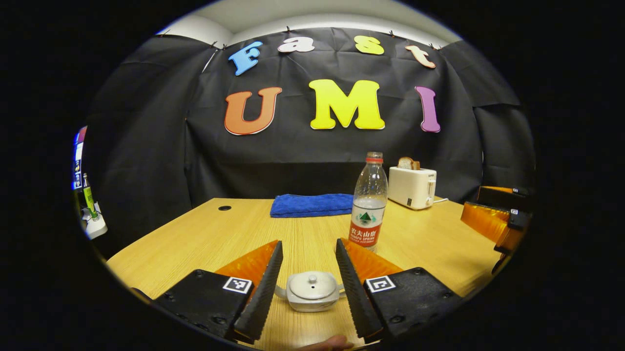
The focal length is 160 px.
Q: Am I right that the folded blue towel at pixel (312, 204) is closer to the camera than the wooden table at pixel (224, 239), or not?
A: no
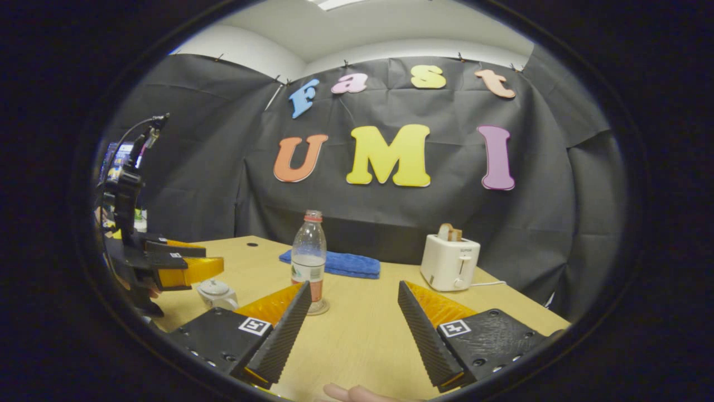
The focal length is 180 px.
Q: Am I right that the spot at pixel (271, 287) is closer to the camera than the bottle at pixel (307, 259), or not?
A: no
